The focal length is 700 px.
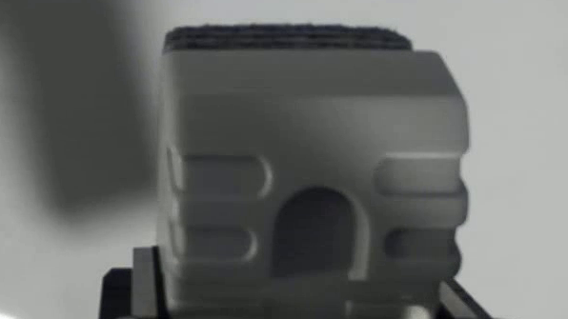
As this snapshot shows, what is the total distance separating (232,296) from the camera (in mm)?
132

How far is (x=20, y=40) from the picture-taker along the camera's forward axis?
27.8cm

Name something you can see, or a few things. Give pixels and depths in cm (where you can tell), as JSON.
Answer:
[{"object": "eraser", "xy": [311, 124], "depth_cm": 12.6}, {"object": "felt", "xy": [287, 37]}]

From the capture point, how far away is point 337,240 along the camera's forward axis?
0.135m

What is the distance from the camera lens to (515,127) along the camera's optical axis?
382 mm

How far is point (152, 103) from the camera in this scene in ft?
0.995

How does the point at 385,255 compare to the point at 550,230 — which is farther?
the point at 550,230

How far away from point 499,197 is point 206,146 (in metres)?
0.288

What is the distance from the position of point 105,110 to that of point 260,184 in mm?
185

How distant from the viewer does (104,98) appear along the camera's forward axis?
294mm

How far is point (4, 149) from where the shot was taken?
0.278 meters

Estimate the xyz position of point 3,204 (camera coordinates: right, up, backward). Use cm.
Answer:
(-11.8, -1.8, -27.9)

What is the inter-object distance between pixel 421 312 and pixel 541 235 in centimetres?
27.6

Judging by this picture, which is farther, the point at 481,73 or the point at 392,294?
the point at 481,73

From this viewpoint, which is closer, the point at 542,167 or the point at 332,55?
the point at 332,55

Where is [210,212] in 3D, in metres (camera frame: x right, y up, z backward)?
(-0.013, -0.010, -0.126)

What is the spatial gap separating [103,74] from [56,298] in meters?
0.101

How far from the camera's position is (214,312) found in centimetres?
13.3
